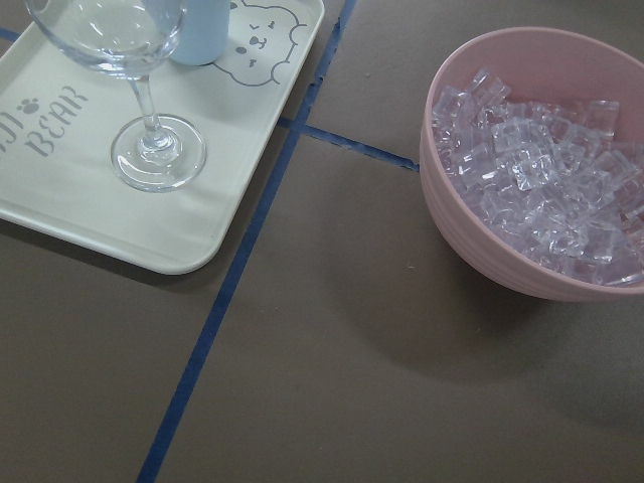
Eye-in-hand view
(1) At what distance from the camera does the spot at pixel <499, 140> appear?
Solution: 330mm.
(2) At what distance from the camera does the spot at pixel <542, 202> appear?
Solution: 306mm.
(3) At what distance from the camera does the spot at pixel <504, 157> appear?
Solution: 324mm.
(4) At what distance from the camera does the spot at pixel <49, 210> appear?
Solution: 333mm.
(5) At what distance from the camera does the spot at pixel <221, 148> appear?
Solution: 372mm.
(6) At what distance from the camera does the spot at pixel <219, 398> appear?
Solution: 295mm.
